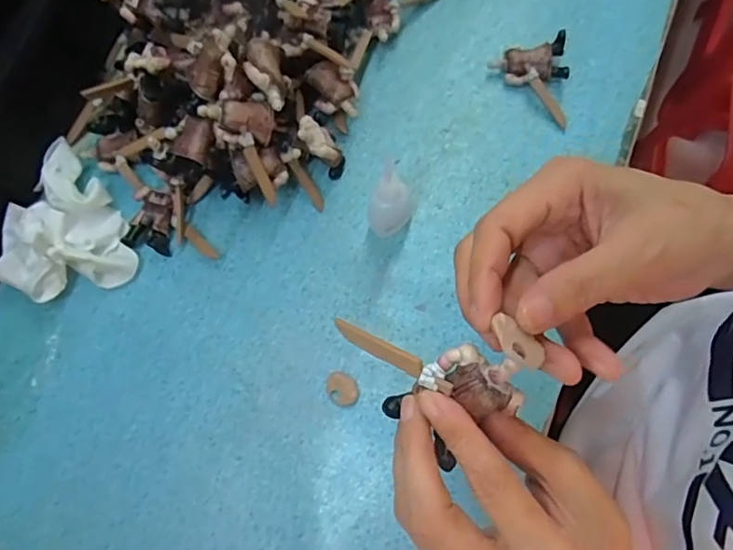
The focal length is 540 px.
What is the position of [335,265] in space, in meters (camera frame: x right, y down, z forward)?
(-0.023, -0.007, 0.401)

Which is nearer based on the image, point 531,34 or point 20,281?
point 20,281

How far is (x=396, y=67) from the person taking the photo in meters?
0.45

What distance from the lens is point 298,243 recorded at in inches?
16.10

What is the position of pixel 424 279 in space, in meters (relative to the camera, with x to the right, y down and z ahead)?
(0.043, 0.003, 0.394)

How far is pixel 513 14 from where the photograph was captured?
1.487 ft

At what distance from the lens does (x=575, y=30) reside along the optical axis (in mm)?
447

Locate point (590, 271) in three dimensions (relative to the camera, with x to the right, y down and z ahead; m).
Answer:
(0.082, -0.001, 0.195)

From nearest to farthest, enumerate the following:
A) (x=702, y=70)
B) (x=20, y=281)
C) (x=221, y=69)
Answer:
(x=221, y=69) → (x=20, y=281) → (x=702, y=70)

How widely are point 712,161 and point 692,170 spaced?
1.61 inches

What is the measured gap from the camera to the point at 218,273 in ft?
1.33

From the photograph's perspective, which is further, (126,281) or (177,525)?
(126,281)

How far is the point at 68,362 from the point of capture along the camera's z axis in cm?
39.4

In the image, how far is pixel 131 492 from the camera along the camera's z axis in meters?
0.37

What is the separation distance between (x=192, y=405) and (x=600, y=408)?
1.077 feet

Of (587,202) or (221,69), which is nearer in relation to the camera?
(587,202)

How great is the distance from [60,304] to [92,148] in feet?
0.42

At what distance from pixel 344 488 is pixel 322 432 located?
39mm

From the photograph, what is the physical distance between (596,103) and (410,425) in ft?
1.10

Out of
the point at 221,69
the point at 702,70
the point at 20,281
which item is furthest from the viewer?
the point at 702,70

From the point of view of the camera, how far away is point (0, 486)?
1.221 feet

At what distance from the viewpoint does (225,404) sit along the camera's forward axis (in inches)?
14.87
